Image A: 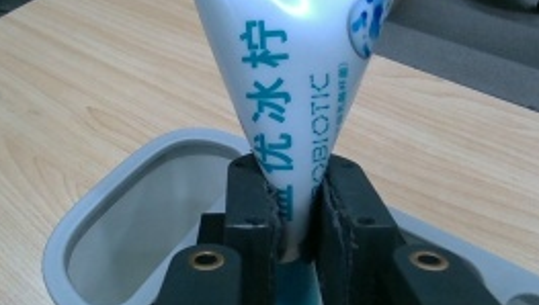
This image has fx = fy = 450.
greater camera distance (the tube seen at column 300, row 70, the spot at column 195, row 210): spot at column 195, row 210
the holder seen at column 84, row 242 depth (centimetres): 13.4
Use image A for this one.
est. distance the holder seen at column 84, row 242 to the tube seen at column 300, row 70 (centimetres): 9.3
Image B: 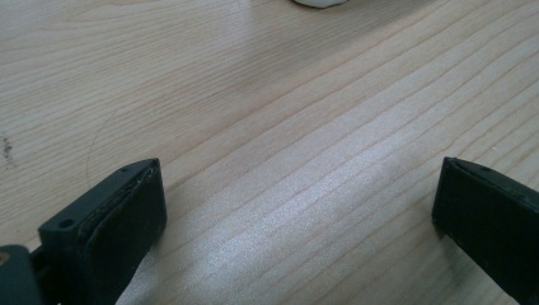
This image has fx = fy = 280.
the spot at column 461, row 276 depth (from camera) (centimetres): 9.0
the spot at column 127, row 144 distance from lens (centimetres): 11.0
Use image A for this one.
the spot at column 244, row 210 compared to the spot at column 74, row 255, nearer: spot at column 244, row 210
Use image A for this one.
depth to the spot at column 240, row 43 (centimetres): 7.8
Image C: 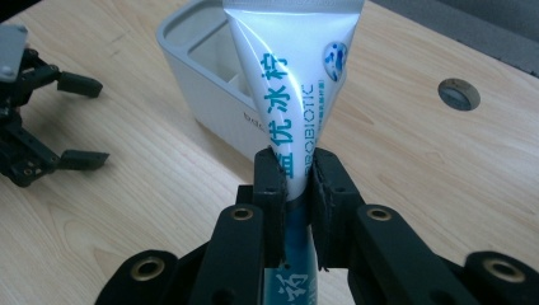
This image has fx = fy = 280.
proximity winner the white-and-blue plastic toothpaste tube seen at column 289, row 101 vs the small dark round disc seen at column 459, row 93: white-and-blue plastic toothpaste tube
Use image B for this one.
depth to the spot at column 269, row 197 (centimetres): 10.1
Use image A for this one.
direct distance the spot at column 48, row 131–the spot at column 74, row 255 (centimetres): 20.4
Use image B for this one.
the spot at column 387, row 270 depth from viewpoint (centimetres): 9.0
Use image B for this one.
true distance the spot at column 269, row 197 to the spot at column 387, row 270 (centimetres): 4.6
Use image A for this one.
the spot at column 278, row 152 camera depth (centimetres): 8.7
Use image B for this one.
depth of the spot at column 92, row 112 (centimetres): 11.6
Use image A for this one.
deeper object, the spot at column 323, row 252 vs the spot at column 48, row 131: spot at column 48, row 131
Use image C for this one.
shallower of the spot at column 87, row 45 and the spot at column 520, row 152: spot at column 520, row 152
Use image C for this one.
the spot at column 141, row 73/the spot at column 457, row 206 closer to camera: spot at column 457, row 206
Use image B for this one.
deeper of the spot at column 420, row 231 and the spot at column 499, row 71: spot at column 499, row 71
